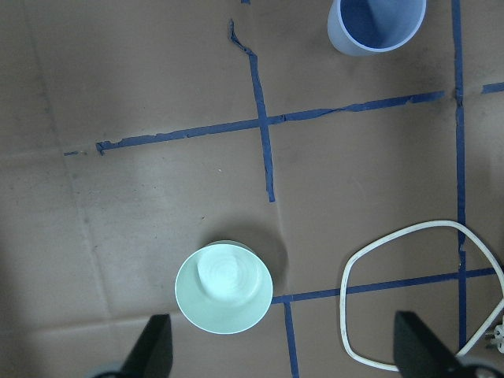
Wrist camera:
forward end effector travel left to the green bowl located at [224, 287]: 32 cm
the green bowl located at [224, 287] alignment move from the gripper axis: Left by 5 cm, down by 10 cm
